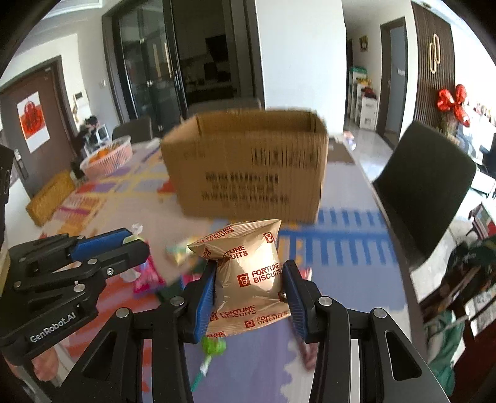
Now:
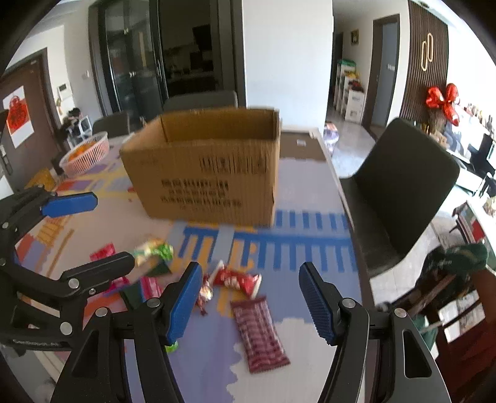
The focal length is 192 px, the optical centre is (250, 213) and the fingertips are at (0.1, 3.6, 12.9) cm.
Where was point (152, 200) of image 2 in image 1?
[191, 197]
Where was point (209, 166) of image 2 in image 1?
[260, 158]
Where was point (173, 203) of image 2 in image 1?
[215, 200]
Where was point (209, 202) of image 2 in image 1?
[256, 198]
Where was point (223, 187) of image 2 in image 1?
[272, 181]
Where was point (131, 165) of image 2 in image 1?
[173, 157]
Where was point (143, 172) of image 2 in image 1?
[185, 165]
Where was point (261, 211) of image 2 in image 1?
[307, 207]
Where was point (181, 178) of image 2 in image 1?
[228, 171]
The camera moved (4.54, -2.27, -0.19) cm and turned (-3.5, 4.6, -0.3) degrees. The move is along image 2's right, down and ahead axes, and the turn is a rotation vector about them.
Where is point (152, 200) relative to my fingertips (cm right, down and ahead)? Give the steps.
Match in image 1: (191, 197)
Lens distortion: too large to triangulate
Depth by eye ≈ 28.8 cm
Right of the camera ≈ -16.4 cm
Down from the camera ≈ -2.1 cm
Offset = (right, down, depth) - fingertips = (-16.4, -2.1, 28.8) - (0.1, 3.6, 12.9) = (-16.5, -5.7, 15.9) cm
Between the fingers? no
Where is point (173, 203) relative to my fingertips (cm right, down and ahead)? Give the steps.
Match in image 1: (215, 200)
Lens distortion: too large to triangulate
Depth by eye ≈ 28.6 cm
Right of the camera ≈ -12.3 cm
Down from the camera ≈ -1.6 cm
Offset = (right, down, depth) - fingertips = (-12.3, -1.6, 28.6) - (0.1, 3.6, 12.9) = (-12.4, -5.2, 15.7) cm
Between the fingers? no
